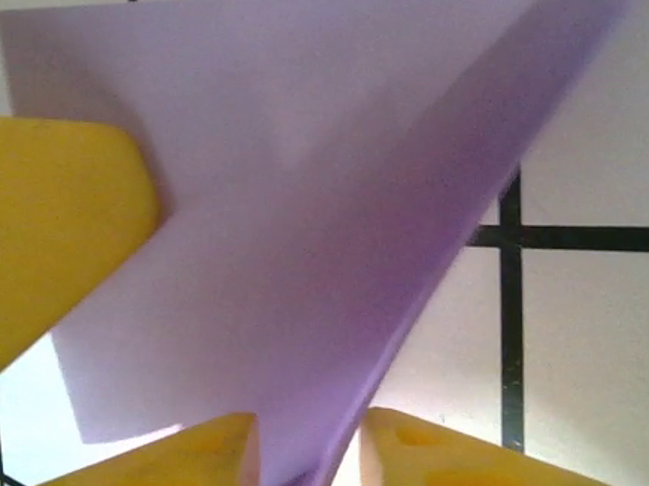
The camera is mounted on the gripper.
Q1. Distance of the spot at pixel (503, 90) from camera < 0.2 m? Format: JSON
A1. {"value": true}

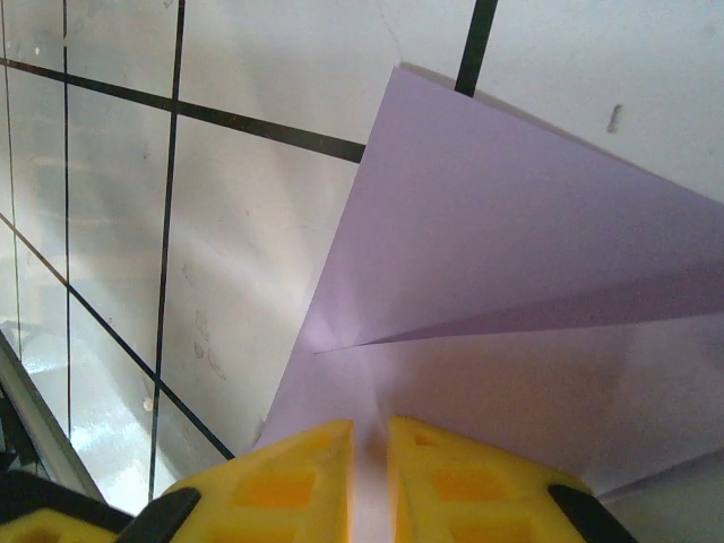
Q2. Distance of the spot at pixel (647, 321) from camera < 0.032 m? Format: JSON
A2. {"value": false}

